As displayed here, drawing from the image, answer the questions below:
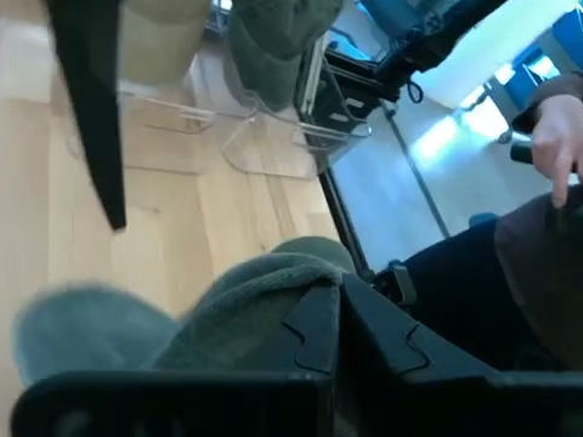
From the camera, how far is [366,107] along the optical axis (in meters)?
0.815

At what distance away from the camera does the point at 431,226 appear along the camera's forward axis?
234.9cm

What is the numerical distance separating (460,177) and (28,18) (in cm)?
289.3

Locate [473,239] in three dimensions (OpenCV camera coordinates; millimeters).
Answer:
(350, 41, 745)

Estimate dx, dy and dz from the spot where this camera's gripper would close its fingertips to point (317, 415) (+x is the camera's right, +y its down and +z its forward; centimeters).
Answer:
(-1.1, -0.2, -7.3)

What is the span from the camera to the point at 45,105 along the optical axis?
40.0cm

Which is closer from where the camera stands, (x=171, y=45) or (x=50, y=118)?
(x=50, y=118)

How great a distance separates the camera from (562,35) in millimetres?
3004

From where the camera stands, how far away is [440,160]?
2852mm

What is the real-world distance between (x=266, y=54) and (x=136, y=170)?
21.5 centimetres

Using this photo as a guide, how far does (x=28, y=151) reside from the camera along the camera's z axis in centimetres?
36.5

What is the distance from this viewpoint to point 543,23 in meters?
2.782

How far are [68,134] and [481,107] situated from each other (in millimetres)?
4079

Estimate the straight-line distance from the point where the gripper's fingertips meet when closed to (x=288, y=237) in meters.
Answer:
0.373

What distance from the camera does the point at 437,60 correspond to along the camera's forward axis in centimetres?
73.8

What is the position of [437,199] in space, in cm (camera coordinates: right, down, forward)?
(95.9, -12.3, 254.4)

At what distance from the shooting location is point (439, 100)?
332.3cm

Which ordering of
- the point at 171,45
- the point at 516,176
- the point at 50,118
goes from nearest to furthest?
the point at 50,118
the point at 171,45
the point at 516,176

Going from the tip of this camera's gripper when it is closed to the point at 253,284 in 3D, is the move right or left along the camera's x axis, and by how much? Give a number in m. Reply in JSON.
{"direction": "left", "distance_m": 0.024}

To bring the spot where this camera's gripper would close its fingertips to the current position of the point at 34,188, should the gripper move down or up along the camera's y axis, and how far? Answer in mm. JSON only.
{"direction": "up", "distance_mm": 46}

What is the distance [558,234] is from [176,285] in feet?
1.899

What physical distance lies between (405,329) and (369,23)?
2.879 metres

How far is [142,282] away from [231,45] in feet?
1.000

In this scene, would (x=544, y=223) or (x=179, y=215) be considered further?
(x=544, y=223)

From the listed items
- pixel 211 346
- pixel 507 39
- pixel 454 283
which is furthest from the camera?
pixel 507 39

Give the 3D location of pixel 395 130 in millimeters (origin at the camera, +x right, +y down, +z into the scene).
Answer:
(735, -621, 2762)

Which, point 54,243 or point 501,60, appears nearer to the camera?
point 54,243
